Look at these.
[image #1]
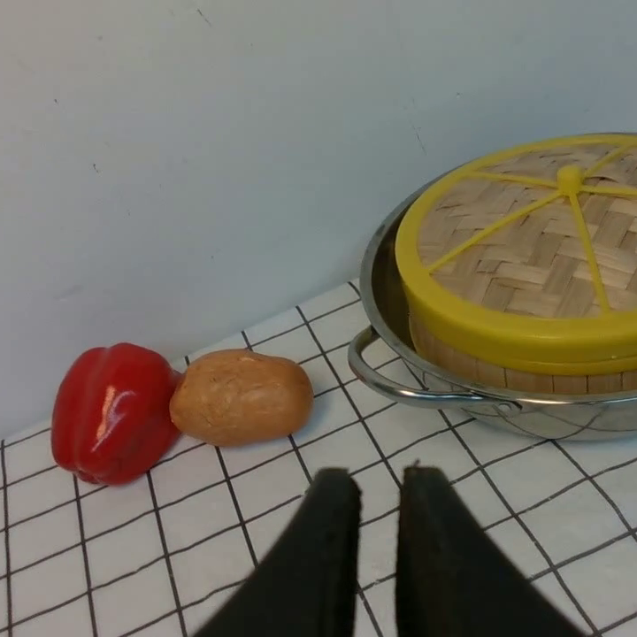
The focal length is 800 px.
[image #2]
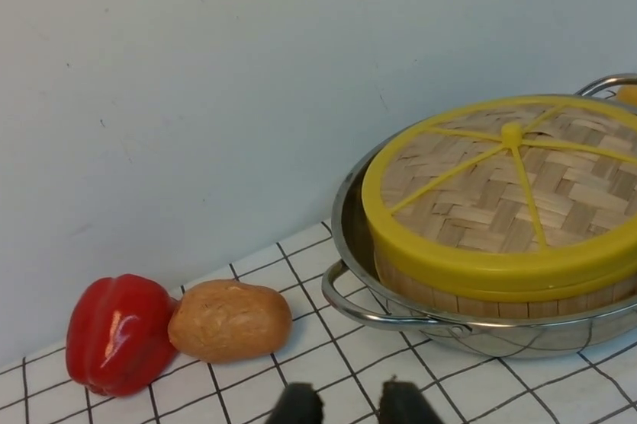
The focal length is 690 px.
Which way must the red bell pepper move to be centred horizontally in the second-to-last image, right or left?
Right.
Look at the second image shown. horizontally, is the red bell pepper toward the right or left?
Left.
